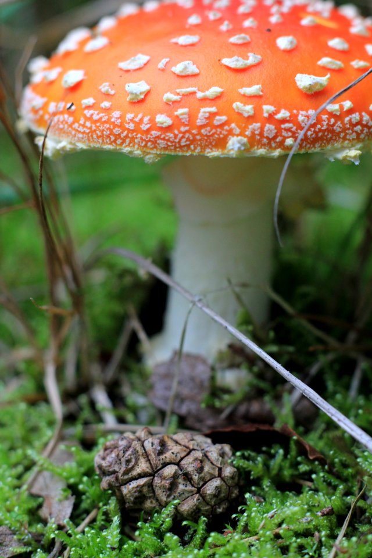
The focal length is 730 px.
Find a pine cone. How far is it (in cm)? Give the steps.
Pixel: (168, 473)
Edge pixels: (95, 462), (236, 482)
Apparent size = sqrt((236 - 95)^2 + (482 - 462)^2) = 142 px
Real size ≈ 3.9 cm
Distance from the camera = focal length * real size / apparent size = 730 * 3.9 / 142 = 20.0 cm
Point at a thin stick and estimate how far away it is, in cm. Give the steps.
Pixel: (176, 374)
Edge pixels: (165, 430), (192, 304)
Apparent size = sqrt((192 - 165)^2 + (430 - 304)^2) = 129 px
Real size ≈ 4.0 cm
Distance from the camera = focal length * real size / apparent size = 730 * 4.0 / 129 = 22.6 cm
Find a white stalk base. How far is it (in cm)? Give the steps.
Pixel: (218, 249)
Edge pixels: (197, 353), (235, 160)
Apparent size = sqrt((235 - 197)^2 + (353 - 160)^2) = 197 px
Real size ≈ 7.0 cm
Distance from the camera = focal length * real size / apparent size = 730 * 7.0 / 197 = 25.9 cm
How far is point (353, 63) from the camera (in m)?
0.203
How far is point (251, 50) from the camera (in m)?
0.202
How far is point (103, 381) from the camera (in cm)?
26.6
